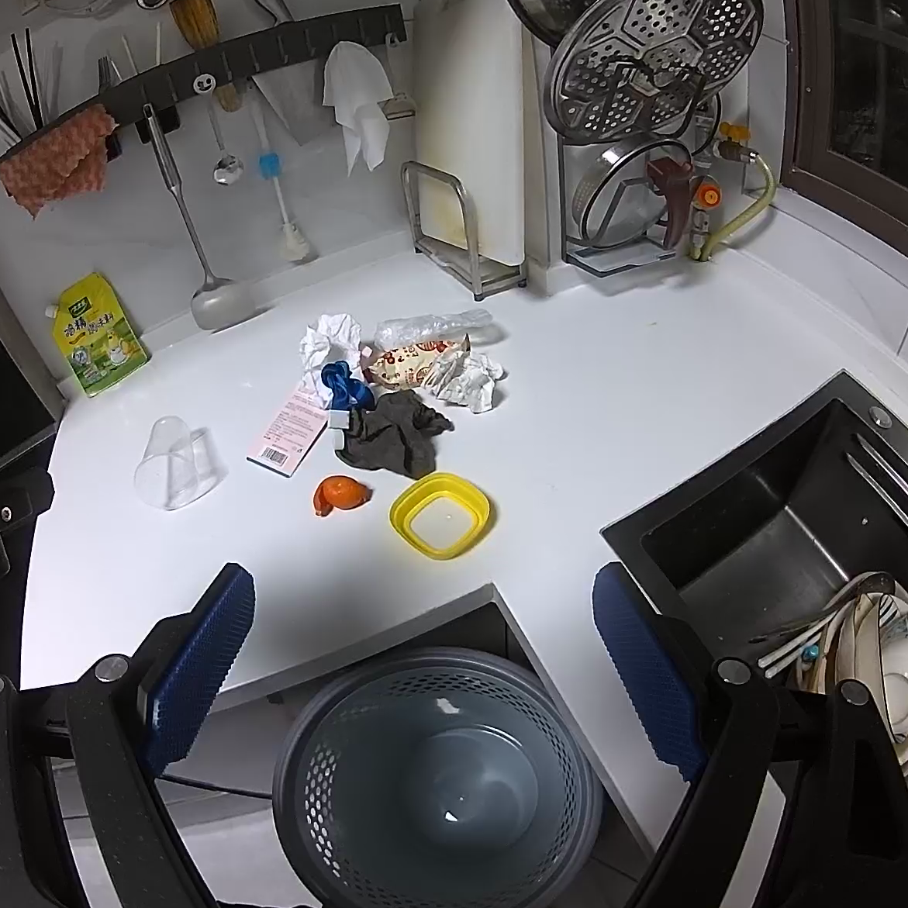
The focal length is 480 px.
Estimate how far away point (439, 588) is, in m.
0.349
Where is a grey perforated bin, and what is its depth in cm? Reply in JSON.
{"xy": [436, 794], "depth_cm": 49.0}
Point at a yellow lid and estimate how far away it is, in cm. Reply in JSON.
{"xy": [440, 514], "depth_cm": 39.4}
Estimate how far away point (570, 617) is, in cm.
31.5
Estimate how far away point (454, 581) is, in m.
0.351
